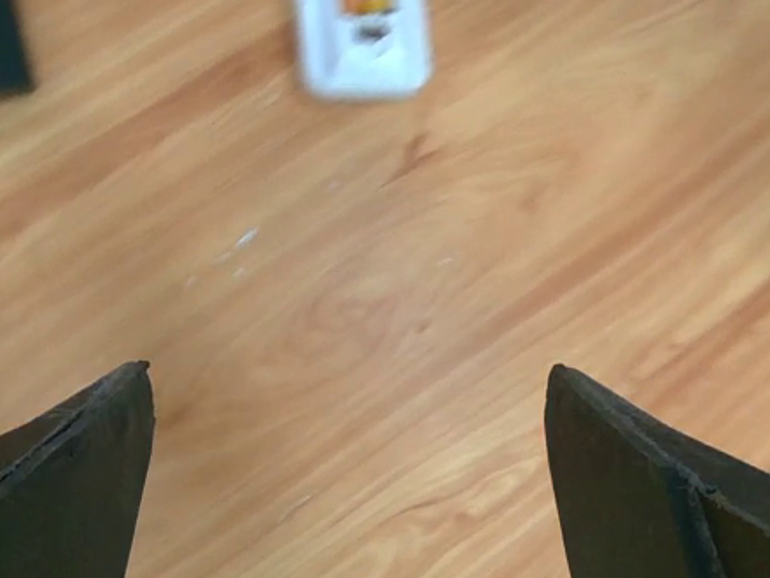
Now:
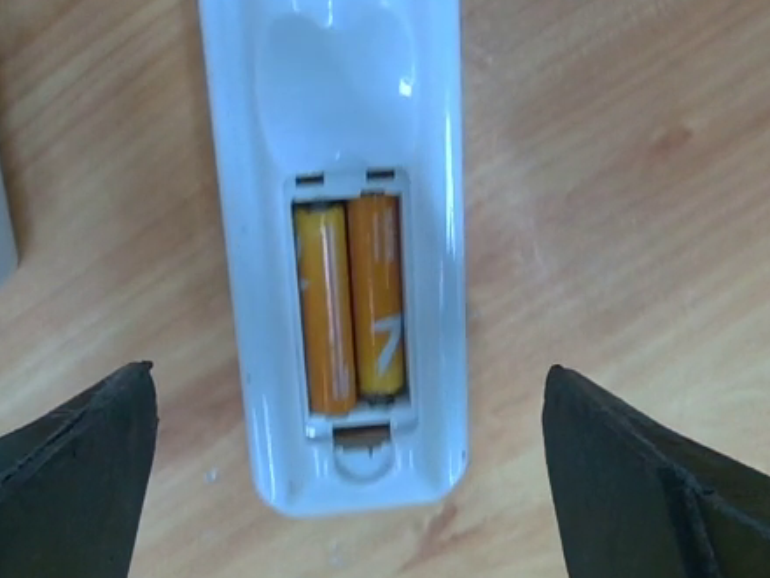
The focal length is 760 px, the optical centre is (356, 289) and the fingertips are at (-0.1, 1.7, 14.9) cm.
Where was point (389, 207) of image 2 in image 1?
out of view
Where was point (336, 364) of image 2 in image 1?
out of view
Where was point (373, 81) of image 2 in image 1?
out of view
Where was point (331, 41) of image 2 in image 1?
out of view
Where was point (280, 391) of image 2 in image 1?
[322, 1]
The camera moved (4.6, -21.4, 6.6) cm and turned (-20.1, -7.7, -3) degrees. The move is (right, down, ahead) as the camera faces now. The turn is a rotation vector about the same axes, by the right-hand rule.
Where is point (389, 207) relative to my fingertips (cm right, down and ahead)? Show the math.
In image 1: out of view, so can't triangulate
Estimated depth ~ 14.7 cm
Right of the camera = (x - centre x) * depth / focal length = (389 - 356) * 14.7 / 760 = 0.6 cm
Down from the camera = (y - centre y) * depth / focal length = (207 - 289) * 14.7 / 760 = -1.6 cm
From the fingertips = (right, down, depth) - fingertips = (0.6, -1.6, 14.7) - (-0.1, 1.7, 14.9) = (0.7, -3.3, -0.2) cm
Is that point where the fingertips would close? no
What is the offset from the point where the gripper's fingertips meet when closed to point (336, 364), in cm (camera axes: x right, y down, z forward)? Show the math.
In image 1: out of view, so can't triangulate
Estimated depth ~ 15.5 cm
Right of the camera = (x - centre x) * depth / focal length = (336 - 356) * 15.5 / 760 = -0.4 cm
Down from the camera = (y - centre y) * depth / focal length = (364 - 289) * 15.5 / 760 = 1.5 cm
From the fingertips = (right, down, depth) - fingertips = (-0.4, 1.5, 15.5) - (-0.1, 1.7, 14.9) = (-0.3, -0.2, 0.6) cm
Is that point where the fingertips would close? maybe
